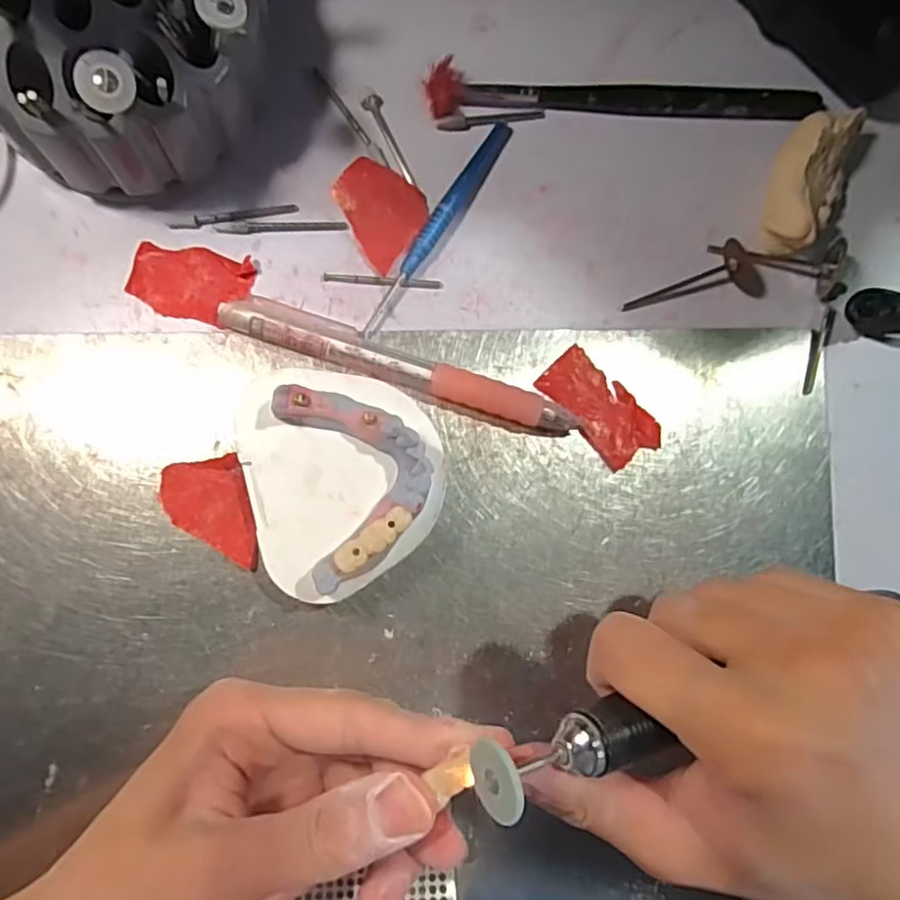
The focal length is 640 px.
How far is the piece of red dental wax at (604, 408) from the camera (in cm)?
23.9
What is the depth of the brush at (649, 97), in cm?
24.0
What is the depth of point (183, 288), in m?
0.232
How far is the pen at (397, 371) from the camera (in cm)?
23.3
